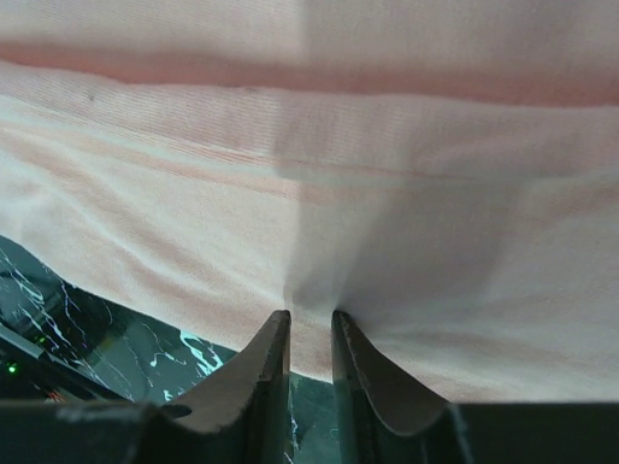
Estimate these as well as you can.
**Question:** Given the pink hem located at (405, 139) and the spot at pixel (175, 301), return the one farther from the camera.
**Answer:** the spot at pixel (175, 301)

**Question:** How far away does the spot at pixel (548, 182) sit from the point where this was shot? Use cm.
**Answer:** about 8.6 centimetres

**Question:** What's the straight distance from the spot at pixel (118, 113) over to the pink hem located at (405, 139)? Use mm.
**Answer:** about 78 millimetres

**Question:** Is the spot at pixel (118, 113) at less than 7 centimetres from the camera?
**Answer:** no

